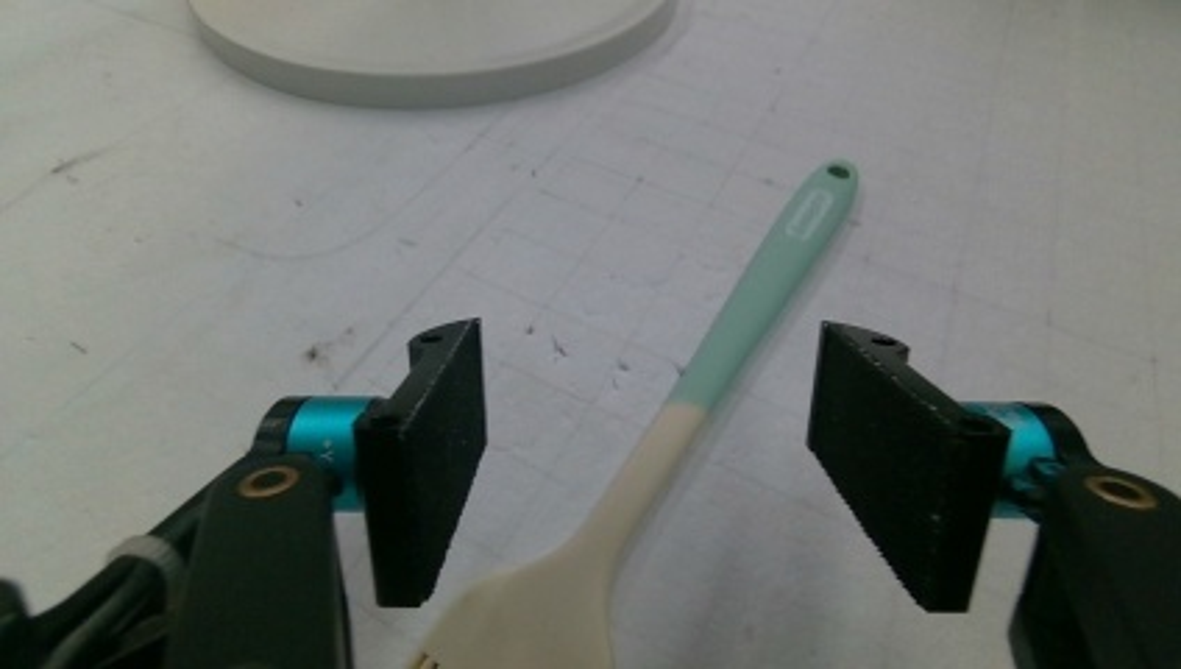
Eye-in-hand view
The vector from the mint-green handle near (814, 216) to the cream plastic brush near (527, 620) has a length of 13.7cm.
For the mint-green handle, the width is 1.3cm.
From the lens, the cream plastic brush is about 10.7cm away.
